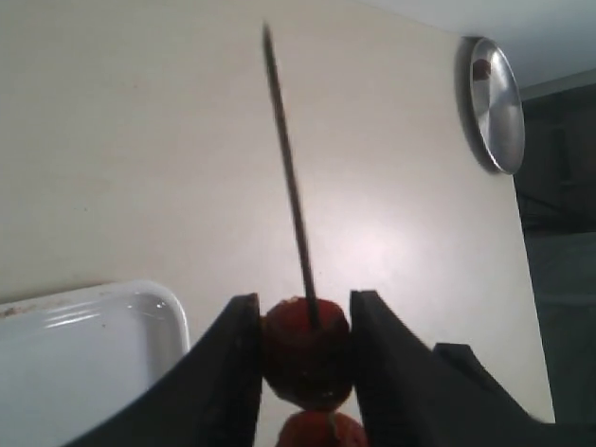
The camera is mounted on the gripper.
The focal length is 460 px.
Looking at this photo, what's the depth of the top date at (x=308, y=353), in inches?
Estimated at 4.3 in.
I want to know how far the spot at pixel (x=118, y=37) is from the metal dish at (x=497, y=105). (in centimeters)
About 63.5 cm apart.
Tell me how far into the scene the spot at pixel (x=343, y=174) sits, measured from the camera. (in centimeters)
Approximately 41.9 cm.
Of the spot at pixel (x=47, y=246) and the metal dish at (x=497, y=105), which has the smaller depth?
The spot at pixel (x=47, y=246), it seems.
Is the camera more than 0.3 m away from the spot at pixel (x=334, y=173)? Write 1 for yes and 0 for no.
1
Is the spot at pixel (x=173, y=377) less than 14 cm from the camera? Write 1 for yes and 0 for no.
1
